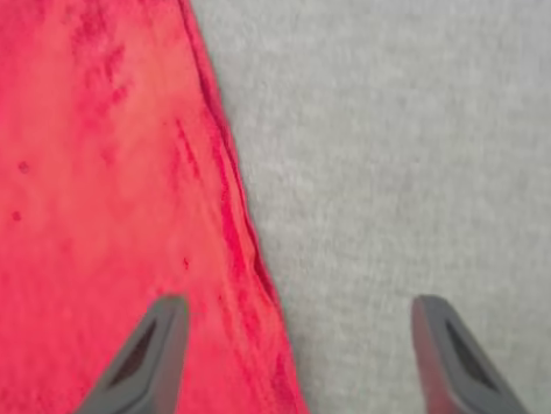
Is the gap between the camera and point column 249, row 373 smaller than 0.09 meters?
[A] No
[B] Yes

[A]

Give me the direct distance from point column 249, row 373 to point column 312, row 2.
[A] 0.086 meters
[B] 0.051 meters
[C] 0.143 meters

[C]

Estimate the camera's range to point column 471, row 288.
[A] 0.027 meters
[B] 0.098 meters
[C] 0.188 meters
[D] 0.051 meters

[C]

Farther one, point column 28, row 216 or point column 248, row 386?
[A] point column 248, row 386
[B] point column 28, row 216

[B]

Which object lies further away from the lens, point column 312, row 2 or point column 22, row 391?
[A] point column 22, row 391
[B] point column 312, row 2

[B]

